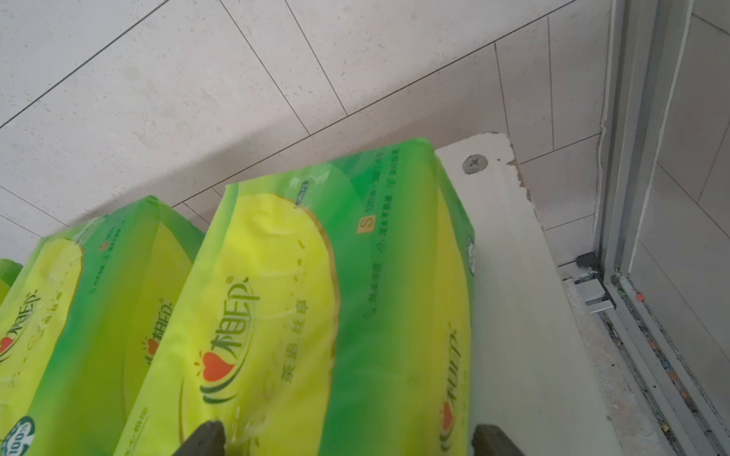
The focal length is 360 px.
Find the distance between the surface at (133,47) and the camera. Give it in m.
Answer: 0.247 metres
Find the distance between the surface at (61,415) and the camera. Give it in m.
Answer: 0.133 metres
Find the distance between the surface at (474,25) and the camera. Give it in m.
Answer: 0.266 metres
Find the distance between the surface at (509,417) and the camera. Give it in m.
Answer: 0.127 metres
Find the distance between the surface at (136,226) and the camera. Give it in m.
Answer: 0.187 metres
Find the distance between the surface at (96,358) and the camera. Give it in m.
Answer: 0.148 metres
